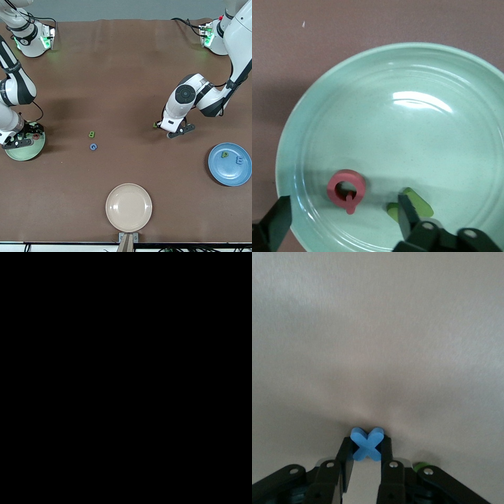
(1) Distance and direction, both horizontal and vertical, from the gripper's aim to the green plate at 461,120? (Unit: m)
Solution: 0.094 meters to the right, 0.065 meters up
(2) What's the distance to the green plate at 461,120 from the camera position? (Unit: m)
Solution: 0.161 meters
